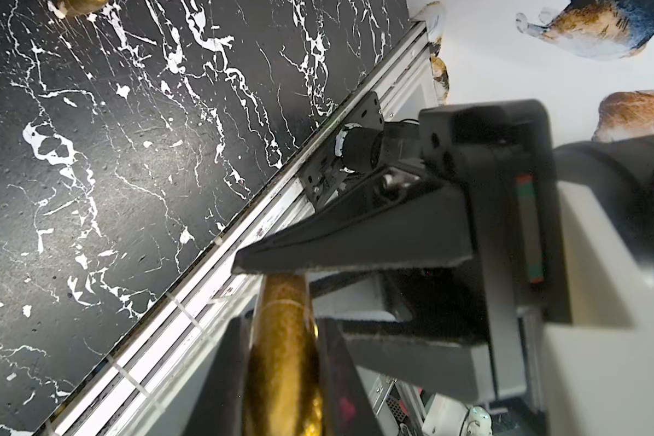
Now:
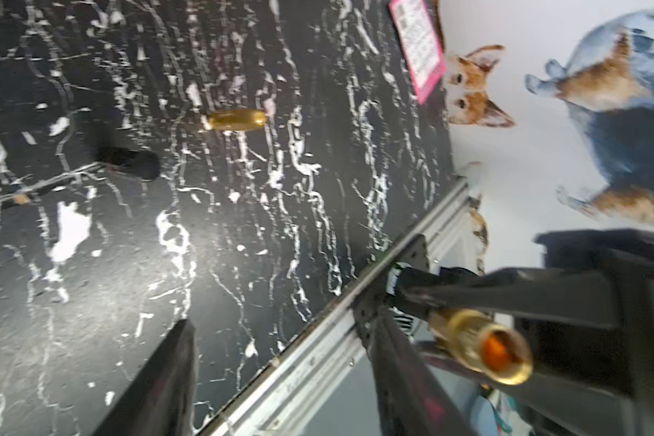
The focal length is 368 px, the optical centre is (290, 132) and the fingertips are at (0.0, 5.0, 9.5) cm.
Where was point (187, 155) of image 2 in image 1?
[41, 54]
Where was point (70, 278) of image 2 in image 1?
out of view
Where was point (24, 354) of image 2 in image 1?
out of view
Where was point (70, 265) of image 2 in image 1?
out of view
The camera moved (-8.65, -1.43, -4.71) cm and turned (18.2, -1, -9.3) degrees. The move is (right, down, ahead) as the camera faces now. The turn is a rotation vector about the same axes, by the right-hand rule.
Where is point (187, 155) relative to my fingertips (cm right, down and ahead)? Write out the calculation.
Match in image 1: (41, 54)
Lens distortion: small
Corrected for the turn = (41, 54) rotated by (-18.2, 1, 9.3) degrees = (64, 135)
Disparity in x = 64 − 187 = -123 px
Pixels from centre = 64 − 290 = -226 px
Depth = (focal length × move right − pixels from centre × move ahead) / disparity = (368 × (-8.65) − (-226) × (-4.71)) / (-123) = (-3183.2 − 1064.46) / (-123) = -4247.66 / (-123) = 34.5 cm
Right of the camera = (x − centre x) × depth / focal length = (187 − 290) × 34.5 / 368 = -9.7 cm
Down from the camera = (y − centre y) × depth / focal length = (155 − 132) × 34.5 / 368 = 2.2 cm
From the fingertips = (right, down, depth) − fingertips = (-9.7, 2.2, 34.5) − (0.0, 5.0, 9.5) = (-9.7, -2.8, 25.0) cm
Between the fingers? no
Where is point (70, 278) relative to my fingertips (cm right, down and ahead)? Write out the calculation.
Match in image 1: out of view, so can't triangulate
Depth by eye ≈ 27.4 cm
Right of the camera ≈ -16.4 cm
Down from the camera ≈ 10.3 cm
From the fingertips = (right, down, depth) − fingertips = (-16.4, 10.3, 27.4) − (0.0, 5.0, 9.5) = (-16.4, 5.3, 17.9) cm
Between the fingers? no
